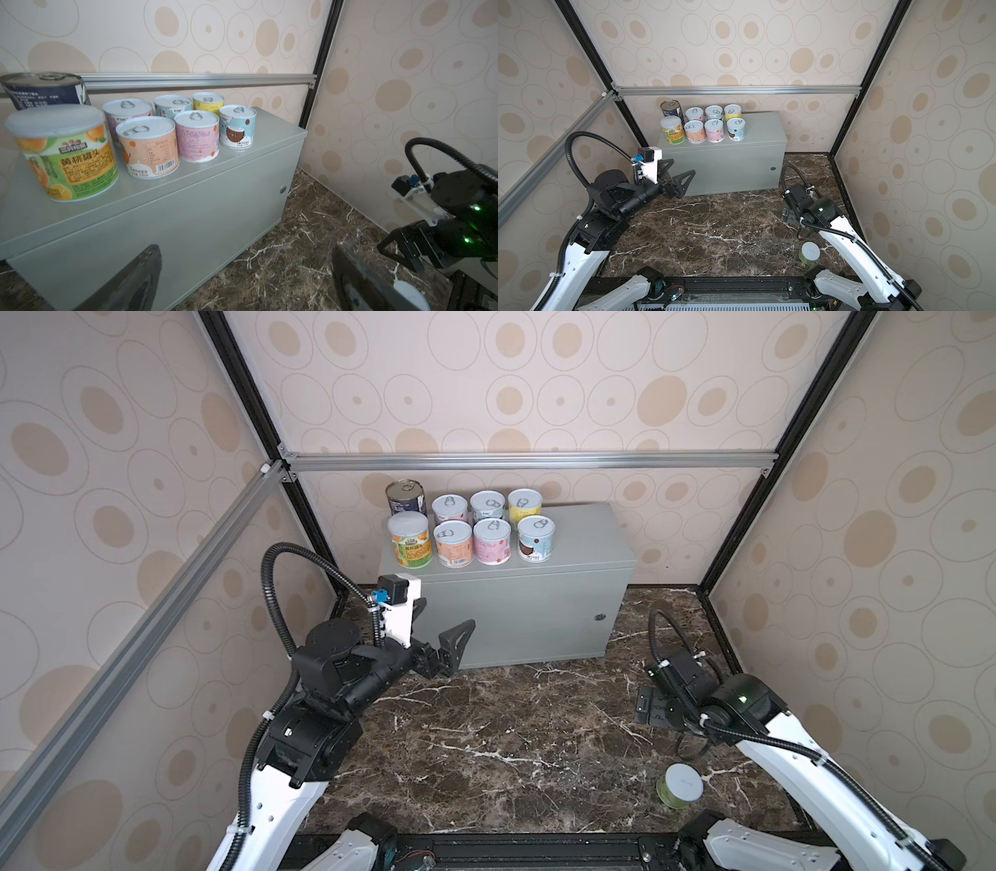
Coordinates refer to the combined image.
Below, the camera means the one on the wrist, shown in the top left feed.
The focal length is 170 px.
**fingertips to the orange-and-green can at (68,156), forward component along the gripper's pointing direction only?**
approximately 10 centimetres

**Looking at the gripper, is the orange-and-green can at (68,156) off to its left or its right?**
left

